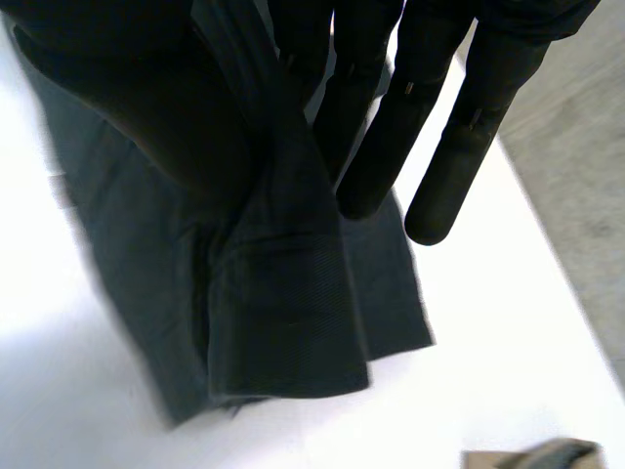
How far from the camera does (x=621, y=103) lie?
0.534 meters

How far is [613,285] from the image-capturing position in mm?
558

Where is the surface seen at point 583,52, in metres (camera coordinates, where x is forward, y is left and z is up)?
(0.568, -0.409, 0.267)

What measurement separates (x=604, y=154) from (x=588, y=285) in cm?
19.7

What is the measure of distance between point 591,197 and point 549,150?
9.7 cm

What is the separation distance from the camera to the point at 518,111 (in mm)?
648

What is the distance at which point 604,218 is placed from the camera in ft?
1.843

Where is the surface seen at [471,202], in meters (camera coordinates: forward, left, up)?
(0.525, -0.222, 0.039)

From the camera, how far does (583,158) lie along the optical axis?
0.577 m

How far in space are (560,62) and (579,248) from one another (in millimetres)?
292

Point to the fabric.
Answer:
(265,283)

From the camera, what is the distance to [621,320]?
554 millimetres

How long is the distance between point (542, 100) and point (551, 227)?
8.11 inches

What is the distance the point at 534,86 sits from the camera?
624mm

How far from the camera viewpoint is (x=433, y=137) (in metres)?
0.559
